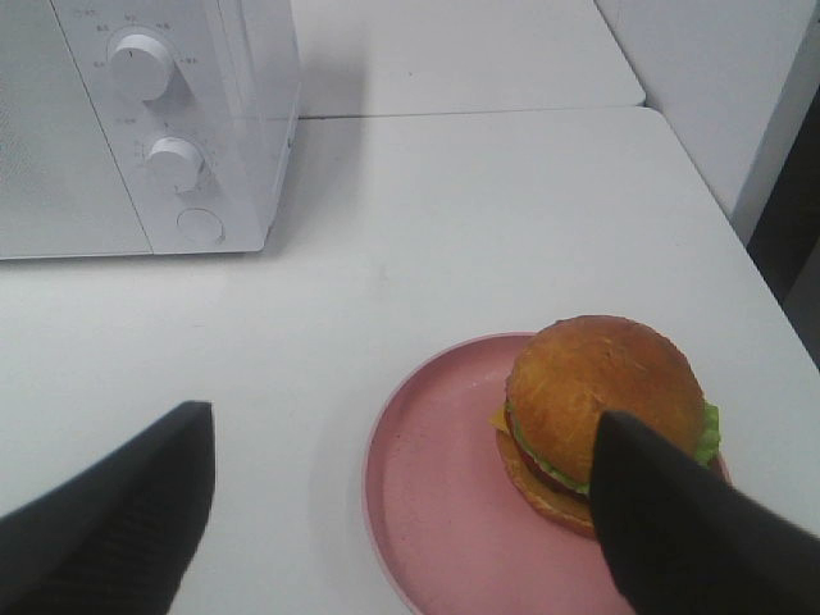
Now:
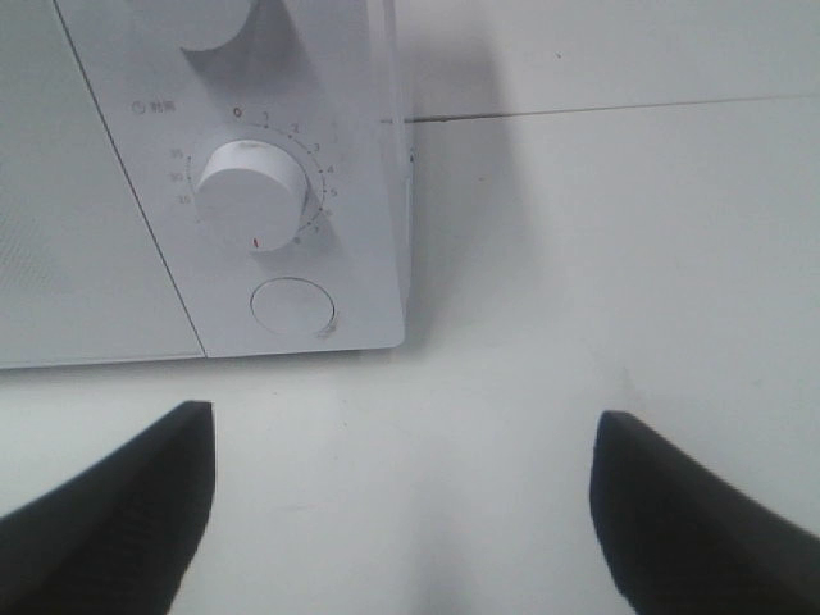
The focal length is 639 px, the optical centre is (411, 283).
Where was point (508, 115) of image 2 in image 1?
[363, 117]
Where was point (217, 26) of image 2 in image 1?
[154, 90]
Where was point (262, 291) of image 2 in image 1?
[182, 215]
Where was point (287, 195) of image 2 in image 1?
[191, 164]
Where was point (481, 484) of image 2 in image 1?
[294, 315]
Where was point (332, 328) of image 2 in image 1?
[222, 238]
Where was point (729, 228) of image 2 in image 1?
[472, 193]
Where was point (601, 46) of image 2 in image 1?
[443, 68]
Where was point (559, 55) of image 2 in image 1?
[412, 73]
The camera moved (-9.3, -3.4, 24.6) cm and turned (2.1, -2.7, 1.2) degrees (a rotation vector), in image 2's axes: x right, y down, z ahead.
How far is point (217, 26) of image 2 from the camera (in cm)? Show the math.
Same point in image 1: (154, 90)
Lens distortion: small
With the camera's turn undone = (154, 90) rotated by (-2.1, 2.7, -1.2) degrees = (187, 123)
Parallax in y = 123 - 26 = 97 px
Pixels from centre = 123 - 283 = -160 px
Depth = (focal length × move down - pixels from centre × move ahead) / parallax = (639 × (-3.4) - (-160) × 24.6) / 97 = (-2172.6 - (-3936)) / 97 = 1763.4 / 97 = 18.2 cm
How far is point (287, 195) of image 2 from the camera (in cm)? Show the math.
Same point in image 1: (191, 164)
Lens distortion: small
With the camera's turn undone = (191, 164) rotated by (-2.1, 2.7, -1.2) degrees = (223, 194)
Parallax in x = 223 - 287 = -64 px
Pixels from centre = 223 - 411 = -188 px
Depth = (focal length × move right - pixels from centre × move ahead) / parallax = (639 × (-9.3) - (-188) × 24.6) / (-64) = (-5942.7 - (-4624.8)) / (-64) = -1317.9 / (-64) = 20.6 cm
